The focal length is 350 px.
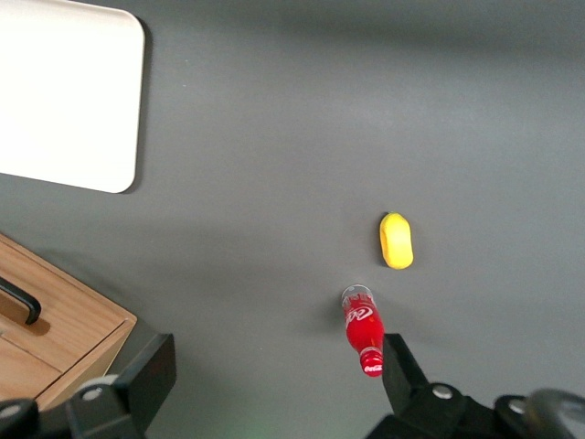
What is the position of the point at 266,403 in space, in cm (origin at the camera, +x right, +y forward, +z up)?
(-5.5, 63.8, -33.5)

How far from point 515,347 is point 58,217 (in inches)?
31.54

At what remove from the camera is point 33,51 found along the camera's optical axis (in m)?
0.522

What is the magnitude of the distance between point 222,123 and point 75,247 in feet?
1.077

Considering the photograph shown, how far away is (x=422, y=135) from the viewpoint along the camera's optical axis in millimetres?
527

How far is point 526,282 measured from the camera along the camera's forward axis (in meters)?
0.570

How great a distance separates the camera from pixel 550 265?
0.563 m

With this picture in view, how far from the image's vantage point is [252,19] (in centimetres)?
50.1

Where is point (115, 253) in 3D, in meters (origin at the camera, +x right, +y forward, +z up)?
(-0.304, 0.587, -0.057)

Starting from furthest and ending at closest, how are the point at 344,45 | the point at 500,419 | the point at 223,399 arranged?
the point at 223,399
the point at 344,45
the point at 500,419

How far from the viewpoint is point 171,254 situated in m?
0.584

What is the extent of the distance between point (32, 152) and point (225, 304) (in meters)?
0.393

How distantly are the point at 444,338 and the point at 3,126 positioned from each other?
79.6cm

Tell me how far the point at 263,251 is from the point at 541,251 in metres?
0.446

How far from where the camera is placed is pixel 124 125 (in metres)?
0.540

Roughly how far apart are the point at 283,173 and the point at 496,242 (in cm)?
35.6

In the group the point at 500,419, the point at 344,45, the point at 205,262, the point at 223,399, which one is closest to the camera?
the point at 500,419

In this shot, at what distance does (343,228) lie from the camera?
56.3 cm

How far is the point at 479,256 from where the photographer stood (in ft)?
1.851

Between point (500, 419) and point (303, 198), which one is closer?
point (500, 419)

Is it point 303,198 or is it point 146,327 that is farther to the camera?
point 146,327

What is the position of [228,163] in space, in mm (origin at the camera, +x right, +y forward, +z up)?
(-105, 547, 88)

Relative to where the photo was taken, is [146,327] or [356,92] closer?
[356,92]
